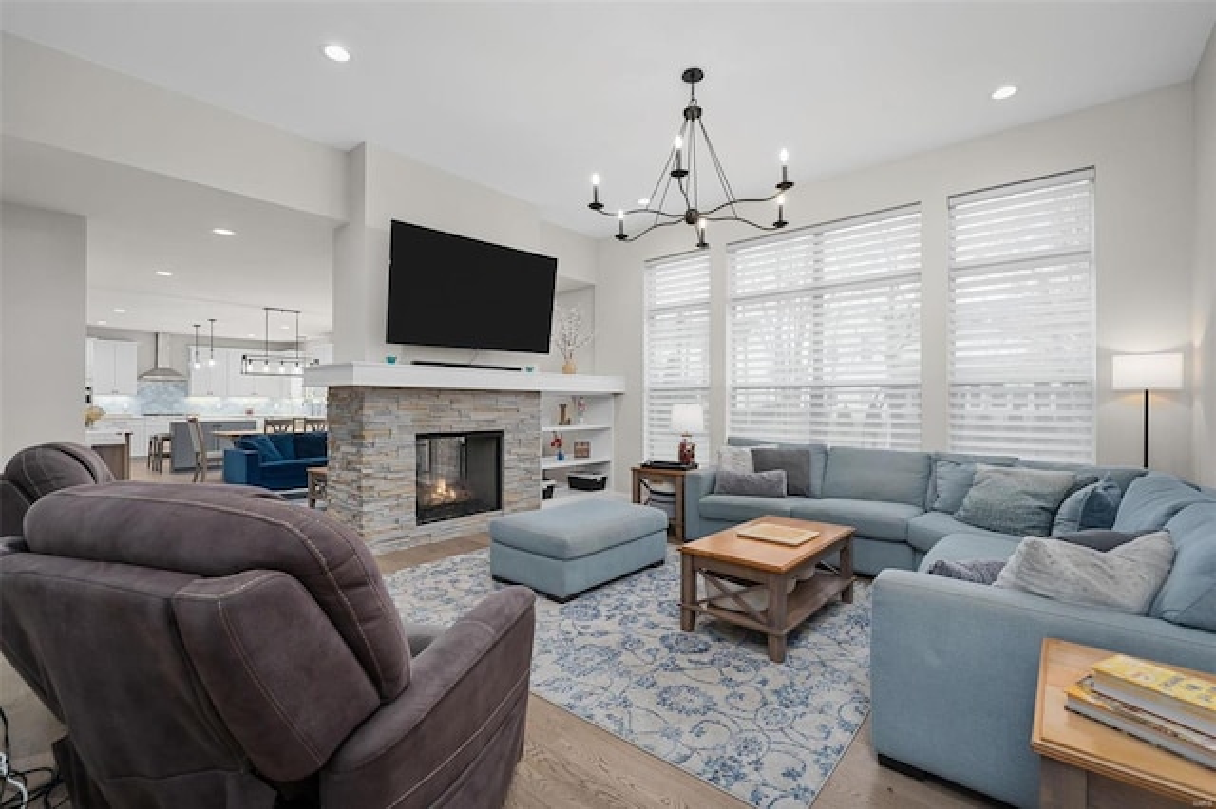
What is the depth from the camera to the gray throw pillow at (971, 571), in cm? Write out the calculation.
Opposite edges: (927, 571), (1000, 572)
Actual size parallel to the image plane ~ 25.4 cm
Size in the image = sqrt((1000 - 927)**2 + (572 - 571)**2) = 73 px
Focal length ~ 550 px
Distance from the camera = focal length * actual size / size in the image = 550 * 25.4 / 73 = 191.4 cm
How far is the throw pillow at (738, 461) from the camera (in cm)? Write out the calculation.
Opposite edges: (718, 459), (753, 459)
Actual size parallel to the image plane ~ 28.9 cm
Size in the image = 753 - 718 = 35 px
Distance from the camera = focal length * actual size / size in the image = 550 * 28.9 / 35 = 454.1 cm
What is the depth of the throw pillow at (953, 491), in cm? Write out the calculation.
Opposite edges: (952, 461), (952, 514)
Actual size parallel to the image plane ~ 35.4 cm
Size in the image = 514 - 461 = 53 px
Distance from the camera = focal length * actual size / size in the image = 550 * 35.4 / 53 = 367.4 cm
